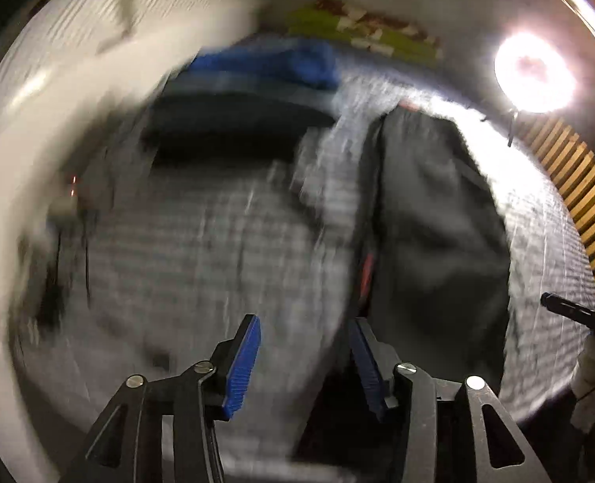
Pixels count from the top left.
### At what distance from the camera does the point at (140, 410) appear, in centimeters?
The point at (140, 410) sits about 4.9 cm away.

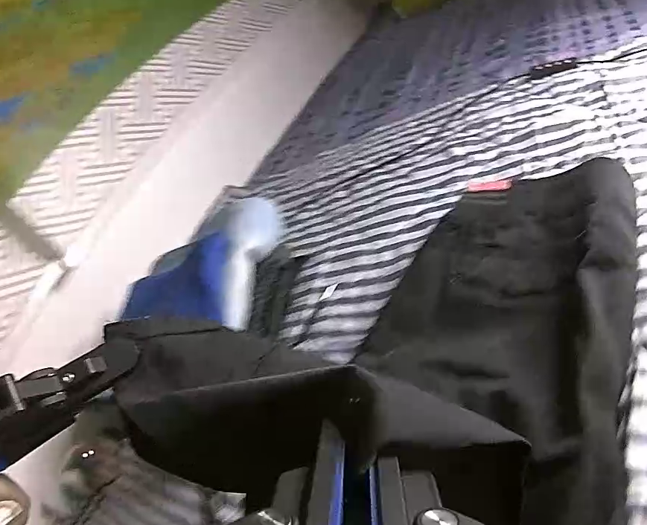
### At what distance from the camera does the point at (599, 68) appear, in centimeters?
The point at (599, 68) sits about 47.1 cm away.

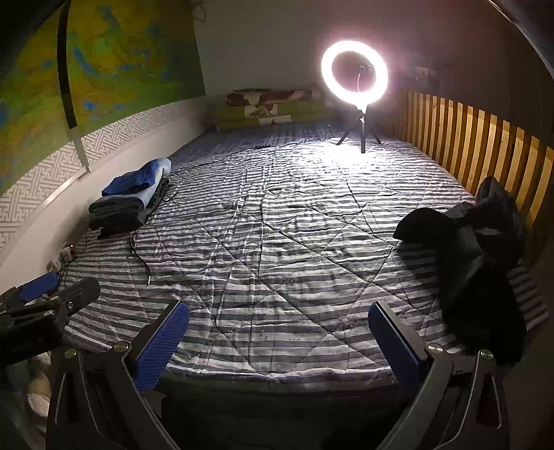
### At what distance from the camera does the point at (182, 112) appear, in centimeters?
The point at (182, 112) sits about 115.7 cm away.

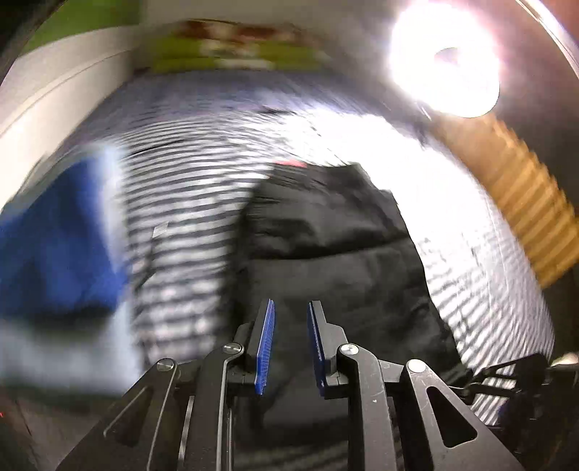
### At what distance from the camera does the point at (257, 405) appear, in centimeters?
The point at (257, 405) sits about 16.8 cm away.

